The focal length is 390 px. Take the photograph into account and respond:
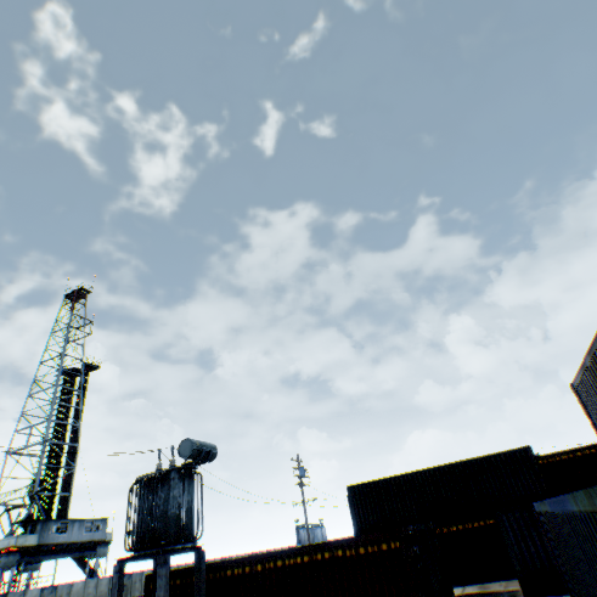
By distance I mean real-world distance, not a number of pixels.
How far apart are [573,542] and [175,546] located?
45.8 feet

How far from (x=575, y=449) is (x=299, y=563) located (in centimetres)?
2492

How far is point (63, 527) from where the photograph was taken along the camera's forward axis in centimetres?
3545

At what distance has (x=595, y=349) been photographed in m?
9.51

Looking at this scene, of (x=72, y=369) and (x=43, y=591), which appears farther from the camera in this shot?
(x=72, y=369)

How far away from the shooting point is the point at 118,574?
50.2 ft

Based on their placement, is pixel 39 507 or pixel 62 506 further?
pixel 62 506

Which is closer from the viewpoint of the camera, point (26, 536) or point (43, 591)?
point (43, 591)

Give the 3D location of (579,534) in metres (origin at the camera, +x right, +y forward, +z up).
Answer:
(3.62, 5.20, -3.02)

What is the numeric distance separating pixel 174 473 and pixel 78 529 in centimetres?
2801

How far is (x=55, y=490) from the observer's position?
42958 millimetres

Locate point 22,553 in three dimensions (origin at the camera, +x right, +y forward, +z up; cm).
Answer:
(-2272, 3320, -2084)

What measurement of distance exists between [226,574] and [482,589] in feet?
40.9

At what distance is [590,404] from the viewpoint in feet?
38.4

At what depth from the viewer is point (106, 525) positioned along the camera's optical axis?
1537 inches

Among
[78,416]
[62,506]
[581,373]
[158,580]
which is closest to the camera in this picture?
[581,373]

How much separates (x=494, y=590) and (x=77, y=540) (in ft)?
113

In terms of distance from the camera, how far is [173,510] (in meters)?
16.1

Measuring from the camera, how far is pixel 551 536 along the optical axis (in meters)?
10.1

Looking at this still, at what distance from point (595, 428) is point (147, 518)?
54.4 ft

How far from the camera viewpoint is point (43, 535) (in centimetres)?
3358

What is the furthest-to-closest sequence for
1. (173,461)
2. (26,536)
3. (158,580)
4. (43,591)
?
(26,536) > (43,591) > (173,461) > (158,580)

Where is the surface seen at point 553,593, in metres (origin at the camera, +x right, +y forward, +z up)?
(9.98, 15.88, -11.49)
